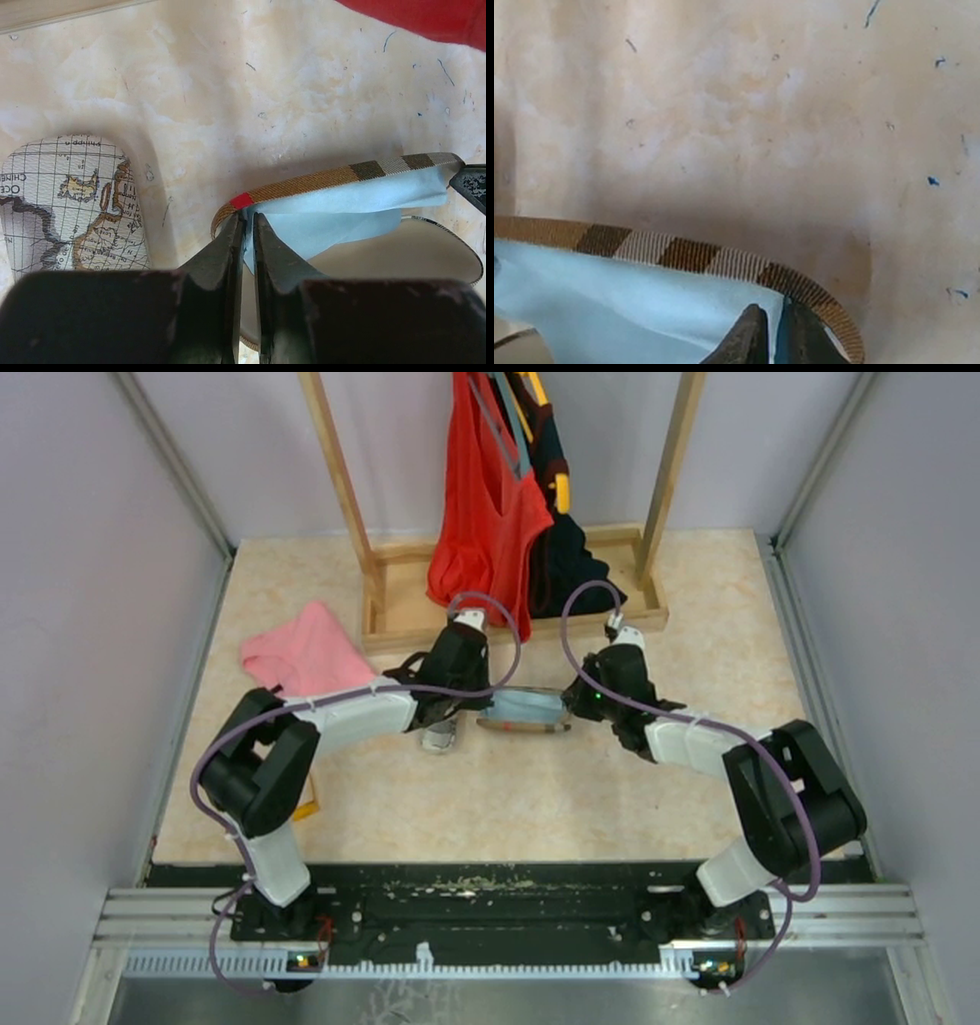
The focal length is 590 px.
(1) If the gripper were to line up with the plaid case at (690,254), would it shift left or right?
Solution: left
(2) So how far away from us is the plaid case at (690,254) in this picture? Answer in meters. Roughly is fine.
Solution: 0.17
